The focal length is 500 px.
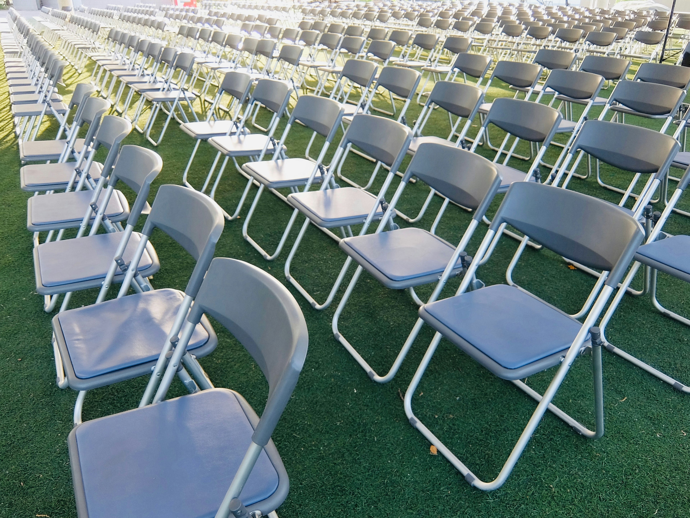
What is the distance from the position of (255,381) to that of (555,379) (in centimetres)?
125

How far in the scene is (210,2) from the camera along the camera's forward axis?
21.0 meters

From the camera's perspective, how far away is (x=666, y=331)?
261 centimetres

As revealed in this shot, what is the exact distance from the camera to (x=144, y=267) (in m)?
2.02

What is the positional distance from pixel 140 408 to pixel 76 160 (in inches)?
113

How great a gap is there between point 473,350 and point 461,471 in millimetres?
503

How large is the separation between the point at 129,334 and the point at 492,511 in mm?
1360

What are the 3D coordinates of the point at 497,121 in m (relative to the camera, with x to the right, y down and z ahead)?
(0.96, -0.87, 3.18)

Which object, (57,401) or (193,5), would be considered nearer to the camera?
(57,401)

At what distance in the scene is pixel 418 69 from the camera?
7.34m

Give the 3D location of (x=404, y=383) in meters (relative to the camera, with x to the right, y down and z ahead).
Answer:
(0.27, 0.56, 2.28)

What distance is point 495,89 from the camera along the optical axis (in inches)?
317

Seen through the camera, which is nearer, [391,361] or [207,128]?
[391,361]

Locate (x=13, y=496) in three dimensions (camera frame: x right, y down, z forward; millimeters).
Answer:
(-1135, 814, 1721)

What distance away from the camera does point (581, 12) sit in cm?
1295

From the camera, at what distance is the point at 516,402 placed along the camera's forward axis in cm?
218

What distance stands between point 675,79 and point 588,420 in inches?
138

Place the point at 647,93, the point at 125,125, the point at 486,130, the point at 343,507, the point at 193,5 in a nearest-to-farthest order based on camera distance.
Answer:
the point at 343,507 < the point at 125,125 < the point at 647,93 < the point at 486,130 < the point at 193,5

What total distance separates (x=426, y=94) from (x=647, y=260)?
108 inches

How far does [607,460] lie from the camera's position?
1.91 meters

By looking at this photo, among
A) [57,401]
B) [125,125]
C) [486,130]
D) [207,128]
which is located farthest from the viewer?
[486,130]

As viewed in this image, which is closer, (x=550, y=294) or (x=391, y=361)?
(x=391, y=361)

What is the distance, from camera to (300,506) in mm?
1724
